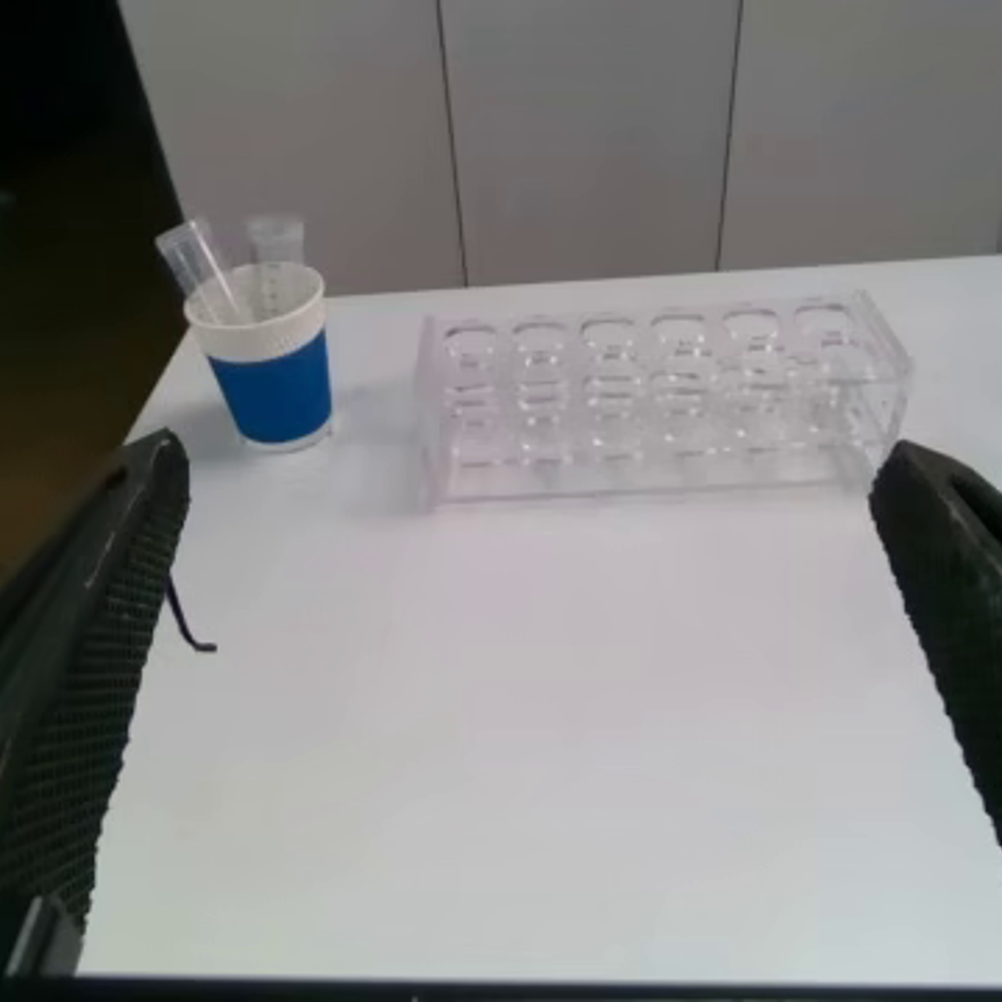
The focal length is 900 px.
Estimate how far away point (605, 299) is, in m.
0.623
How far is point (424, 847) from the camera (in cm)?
34.1
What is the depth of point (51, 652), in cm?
8.1
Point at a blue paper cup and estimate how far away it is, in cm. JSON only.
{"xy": [268, 357], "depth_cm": 48.9}
